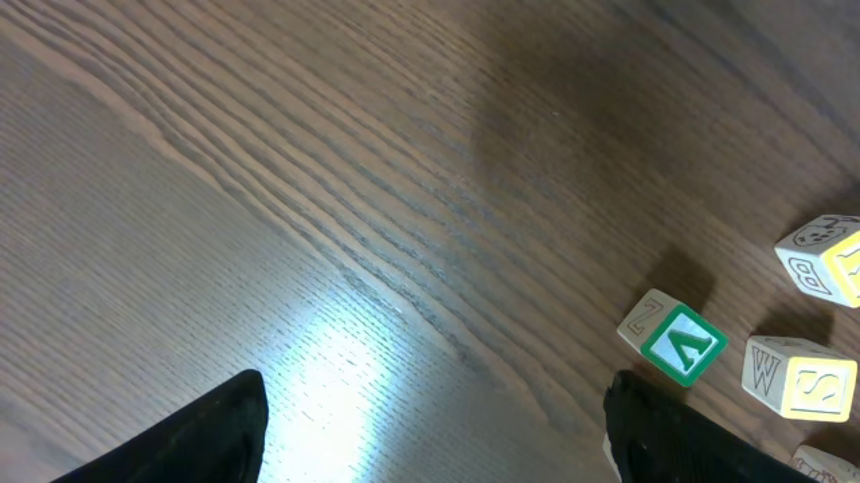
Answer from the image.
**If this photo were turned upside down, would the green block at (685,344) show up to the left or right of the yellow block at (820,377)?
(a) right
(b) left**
a

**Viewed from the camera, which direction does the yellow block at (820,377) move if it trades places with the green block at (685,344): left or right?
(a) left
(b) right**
a

